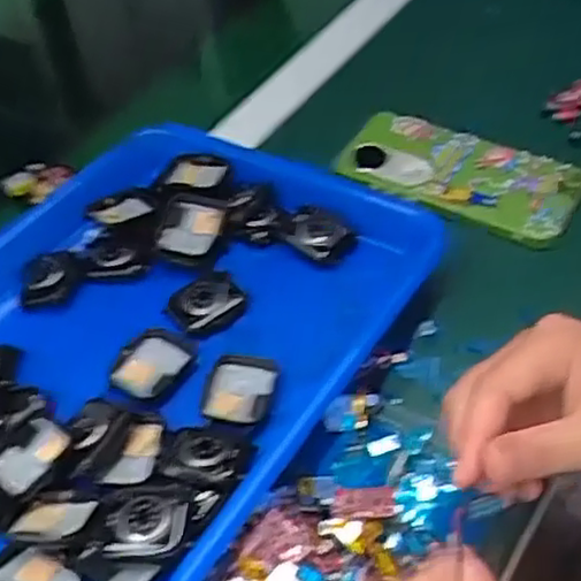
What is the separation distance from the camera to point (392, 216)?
0.465 meters

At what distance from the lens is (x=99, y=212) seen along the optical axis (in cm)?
50.0

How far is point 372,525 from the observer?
0.367m

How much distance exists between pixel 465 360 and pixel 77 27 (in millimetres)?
977

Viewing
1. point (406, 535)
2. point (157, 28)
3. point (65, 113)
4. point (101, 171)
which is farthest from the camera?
point (65, 113)

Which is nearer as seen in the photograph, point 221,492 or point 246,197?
point 221,492

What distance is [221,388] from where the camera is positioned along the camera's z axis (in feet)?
1.379

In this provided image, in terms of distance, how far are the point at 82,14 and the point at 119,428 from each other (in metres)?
0.917

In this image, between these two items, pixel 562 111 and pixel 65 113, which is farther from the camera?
pixel 65 113

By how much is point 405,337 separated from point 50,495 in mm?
214

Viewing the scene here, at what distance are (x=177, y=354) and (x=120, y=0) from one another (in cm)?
82.3

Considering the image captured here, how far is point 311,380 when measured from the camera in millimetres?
419

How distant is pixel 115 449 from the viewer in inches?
15.78

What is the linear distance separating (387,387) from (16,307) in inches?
8.76

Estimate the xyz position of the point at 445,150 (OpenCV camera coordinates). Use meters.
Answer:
(0.104, -0.094, 0.532)

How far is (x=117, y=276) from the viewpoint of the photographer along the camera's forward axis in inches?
18.84

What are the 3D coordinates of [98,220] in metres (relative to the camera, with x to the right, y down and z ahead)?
(-0.121, -0.044, 0.496)

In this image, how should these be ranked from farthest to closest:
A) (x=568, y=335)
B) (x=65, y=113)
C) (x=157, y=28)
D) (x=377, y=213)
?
(x=65, y=113) → (x=157, y=28) → (x=377, y=213) → (x=568, y=335)

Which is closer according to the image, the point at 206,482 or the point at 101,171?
the point at 206,482

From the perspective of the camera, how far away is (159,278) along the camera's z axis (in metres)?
0.468

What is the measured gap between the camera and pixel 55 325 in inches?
18.14

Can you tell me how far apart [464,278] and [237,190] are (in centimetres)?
15.4

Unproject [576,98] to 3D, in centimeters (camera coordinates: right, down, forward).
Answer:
(20.0, -13.4, 55.8)
